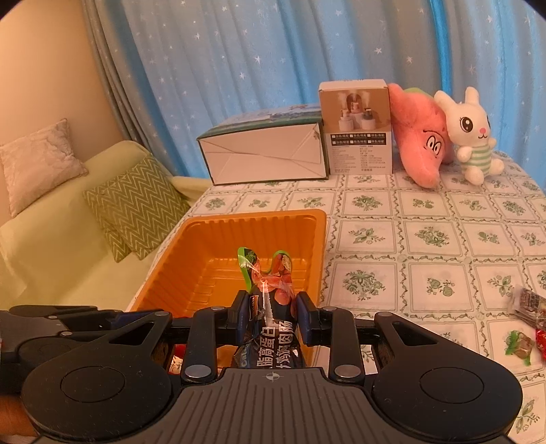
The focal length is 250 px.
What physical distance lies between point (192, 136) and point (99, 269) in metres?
0.79

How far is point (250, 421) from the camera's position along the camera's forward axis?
0.04m

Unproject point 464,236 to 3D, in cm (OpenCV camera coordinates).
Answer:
(28.6, 0.0, 30.2)

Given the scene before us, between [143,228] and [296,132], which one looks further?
[143,228]

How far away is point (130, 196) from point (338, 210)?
3.156ft

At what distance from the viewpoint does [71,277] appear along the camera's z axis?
0.93 meters

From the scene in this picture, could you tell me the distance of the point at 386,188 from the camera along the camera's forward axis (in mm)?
438

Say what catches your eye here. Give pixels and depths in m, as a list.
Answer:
- dark green sausage snack packet (268, 304): 0.130 m

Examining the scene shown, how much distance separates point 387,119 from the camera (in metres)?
0.41

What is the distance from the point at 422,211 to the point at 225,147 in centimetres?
41.2

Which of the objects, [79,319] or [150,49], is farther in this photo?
[150,49]

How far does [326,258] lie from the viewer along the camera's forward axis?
347mm

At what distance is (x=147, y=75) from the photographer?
948 mm

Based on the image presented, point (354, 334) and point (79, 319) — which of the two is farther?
point (79, 319)

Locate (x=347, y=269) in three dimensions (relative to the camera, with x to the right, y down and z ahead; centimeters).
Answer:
(9.9, 4.4, 32.3)

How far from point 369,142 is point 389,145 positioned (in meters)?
0.04

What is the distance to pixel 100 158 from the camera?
1.05m

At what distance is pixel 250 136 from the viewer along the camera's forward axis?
49.3 cm
